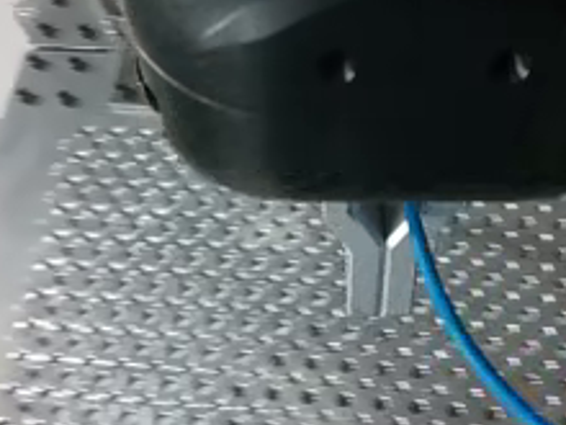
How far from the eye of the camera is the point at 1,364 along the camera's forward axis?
459 millimetres

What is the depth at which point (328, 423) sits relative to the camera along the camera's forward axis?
0.42 m

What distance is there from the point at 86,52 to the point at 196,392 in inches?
10.70

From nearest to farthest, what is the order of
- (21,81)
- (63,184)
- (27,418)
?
1. (27,418)
2. (63,184)
3. (21,81)

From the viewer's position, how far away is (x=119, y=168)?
20.51 inches

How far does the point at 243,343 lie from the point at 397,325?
0.09m

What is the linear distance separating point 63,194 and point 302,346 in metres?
0.19

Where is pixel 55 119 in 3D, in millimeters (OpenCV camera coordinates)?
(-155, -63, 547)

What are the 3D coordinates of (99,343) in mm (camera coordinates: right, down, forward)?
(-107, 77, 458)

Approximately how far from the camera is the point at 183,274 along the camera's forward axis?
1.563 feet

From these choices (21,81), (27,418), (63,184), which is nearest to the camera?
(27,418)

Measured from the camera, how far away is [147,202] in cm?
50.6

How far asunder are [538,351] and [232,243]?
0.19 meters

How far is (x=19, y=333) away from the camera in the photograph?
18.45 inches

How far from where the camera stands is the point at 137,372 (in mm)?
446

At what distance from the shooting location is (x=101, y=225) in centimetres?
50.1

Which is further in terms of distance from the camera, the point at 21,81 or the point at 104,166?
the point at 21,81

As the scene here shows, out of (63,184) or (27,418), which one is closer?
(27,418)

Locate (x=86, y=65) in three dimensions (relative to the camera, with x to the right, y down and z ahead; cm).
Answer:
(-13.9, -10.4, 56.9)

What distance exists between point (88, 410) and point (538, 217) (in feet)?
0.94

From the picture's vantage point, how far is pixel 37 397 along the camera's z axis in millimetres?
446
